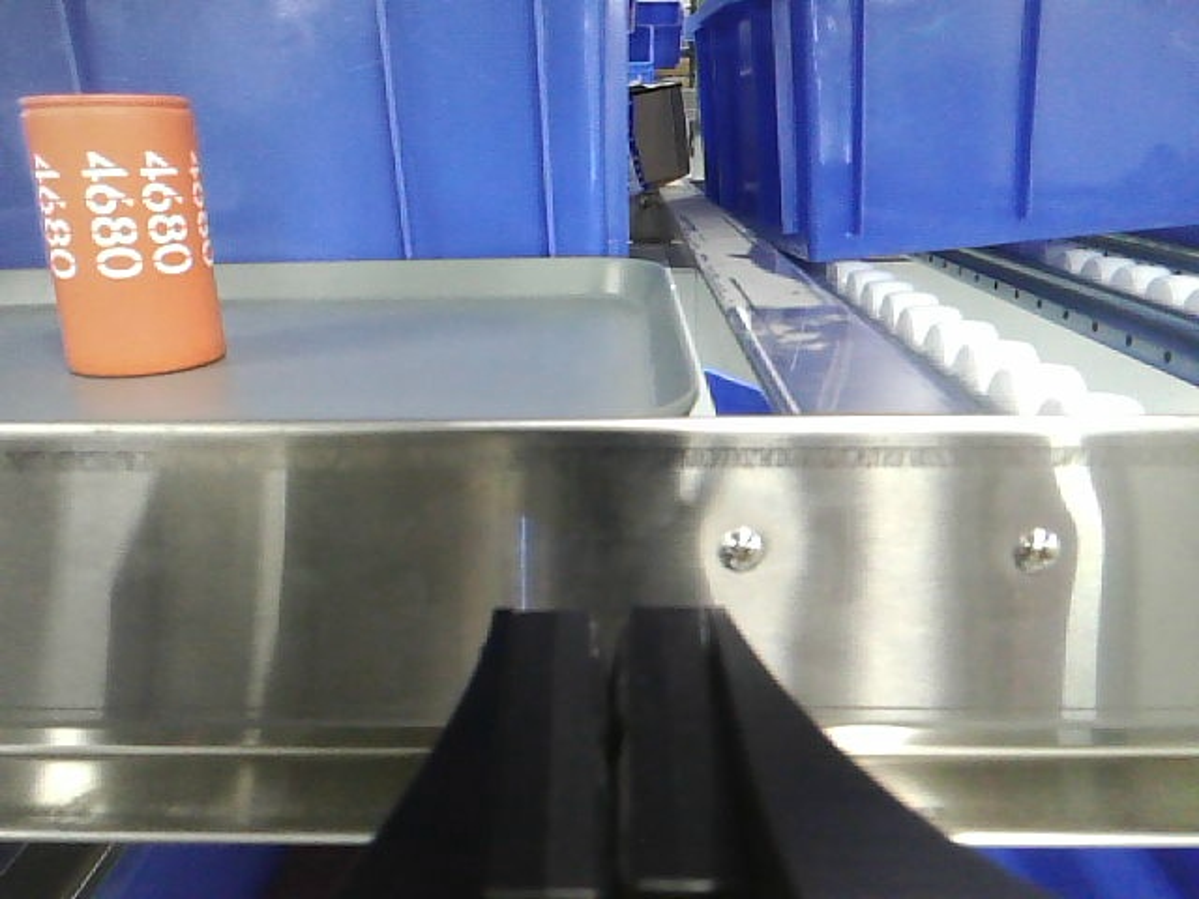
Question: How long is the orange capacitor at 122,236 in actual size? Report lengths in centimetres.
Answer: My estimate is 8.0 centimetres.

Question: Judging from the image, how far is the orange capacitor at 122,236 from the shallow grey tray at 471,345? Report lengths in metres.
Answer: Somewhere around 0.113 metres.

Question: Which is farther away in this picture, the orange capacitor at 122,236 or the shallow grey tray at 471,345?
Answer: It would be the shallow grey tray.

